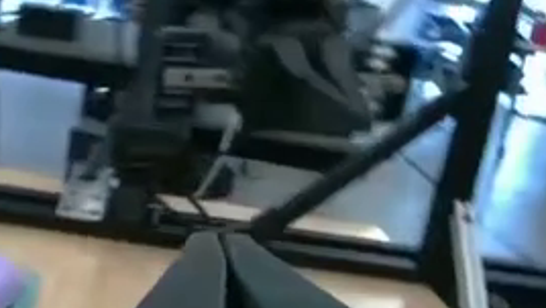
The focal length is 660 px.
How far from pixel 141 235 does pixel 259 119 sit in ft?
1.244

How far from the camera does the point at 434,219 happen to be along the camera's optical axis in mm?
805

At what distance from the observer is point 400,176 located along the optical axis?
13.613ft

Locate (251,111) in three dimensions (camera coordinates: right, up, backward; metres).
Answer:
(-0.014, 0.026, -0.401)

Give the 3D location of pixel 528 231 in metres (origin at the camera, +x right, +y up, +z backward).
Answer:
(1.315, -0.405, -3.745)

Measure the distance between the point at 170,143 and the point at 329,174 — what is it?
0.600 feet

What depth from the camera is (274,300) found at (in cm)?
8.2

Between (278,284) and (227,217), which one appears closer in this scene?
(278,284)

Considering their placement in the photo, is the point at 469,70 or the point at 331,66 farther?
the point at 469,70

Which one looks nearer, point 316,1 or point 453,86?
point 316,1

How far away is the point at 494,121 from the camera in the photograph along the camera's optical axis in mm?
770

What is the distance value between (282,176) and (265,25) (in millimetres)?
758

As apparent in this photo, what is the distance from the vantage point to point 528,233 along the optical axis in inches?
146.01

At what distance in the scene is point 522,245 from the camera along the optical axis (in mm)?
3513

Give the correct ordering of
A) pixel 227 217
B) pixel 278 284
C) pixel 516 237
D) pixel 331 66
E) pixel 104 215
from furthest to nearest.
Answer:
1. pixel 516 237
2. pixel 227 217
3. pixel 104 215
4. pixel 331 66
5. pixel 278 284

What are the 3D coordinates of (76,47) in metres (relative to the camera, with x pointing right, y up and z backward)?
(-0.347, 0.187, -1.125)

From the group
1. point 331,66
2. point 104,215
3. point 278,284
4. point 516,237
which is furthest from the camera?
point 516,237

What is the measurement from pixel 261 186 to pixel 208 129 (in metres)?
0.138

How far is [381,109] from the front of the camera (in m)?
0.468

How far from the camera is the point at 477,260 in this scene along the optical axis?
767 millimetres

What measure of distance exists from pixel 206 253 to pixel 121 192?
0.671m

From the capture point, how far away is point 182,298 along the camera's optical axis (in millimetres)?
81

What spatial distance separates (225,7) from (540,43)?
15.870ft
